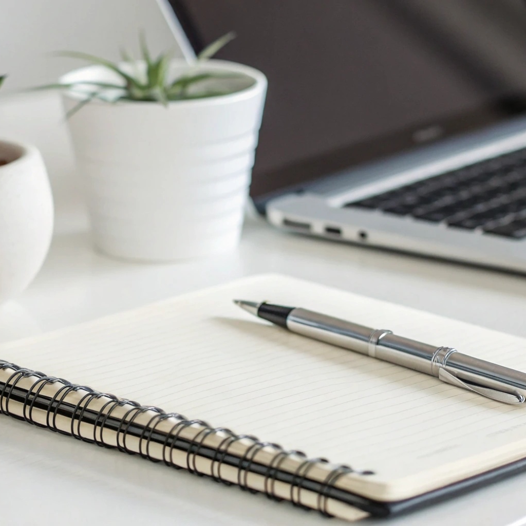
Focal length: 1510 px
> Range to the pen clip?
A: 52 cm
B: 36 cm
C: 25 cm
A
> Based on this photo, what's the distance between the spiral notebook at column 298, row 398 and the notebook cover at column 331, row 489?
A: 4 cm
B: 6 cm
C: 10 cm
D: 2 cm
B
